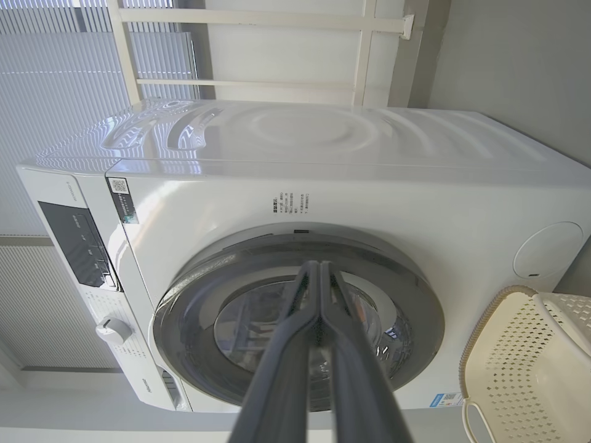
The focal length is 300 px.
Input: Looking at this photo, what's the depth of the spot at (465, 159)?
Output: 405 millimeters.
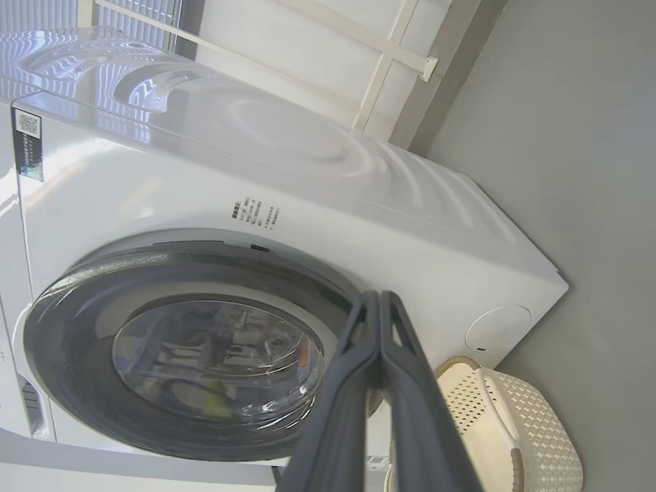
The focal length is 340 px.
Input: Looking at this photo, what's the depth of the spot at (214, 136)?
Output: 398 millimeters.
